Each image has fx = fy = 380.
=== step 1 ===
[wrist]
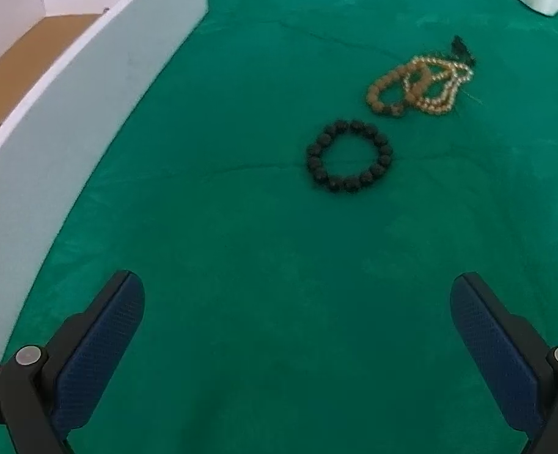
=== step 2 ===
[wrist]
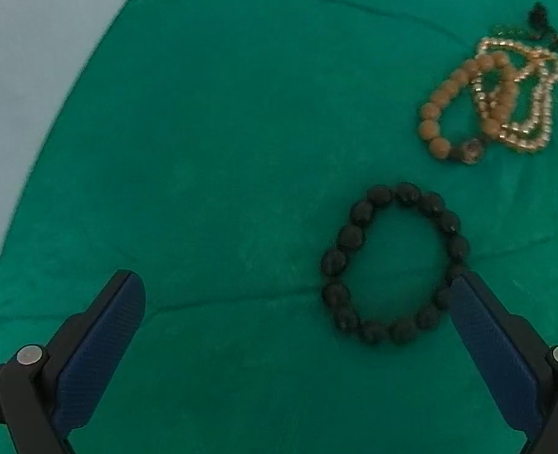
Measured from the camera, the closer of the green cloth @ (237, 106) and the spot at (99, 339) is the spot at (99, 339).
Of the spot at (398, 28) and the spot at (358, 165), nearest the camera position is the spot at (358, 165).
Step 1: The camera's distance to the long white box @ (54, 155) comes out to 25.1 cm.
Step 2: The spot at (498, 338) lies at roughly 7.9 cm from the camera.
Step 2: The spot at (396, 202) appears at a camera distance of 17.9 cm.
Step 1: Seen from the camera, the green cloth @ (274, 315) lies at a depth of 24.2 cm.
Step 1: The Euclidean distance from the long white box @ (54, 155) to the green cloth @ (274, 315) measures 20.1 cm.
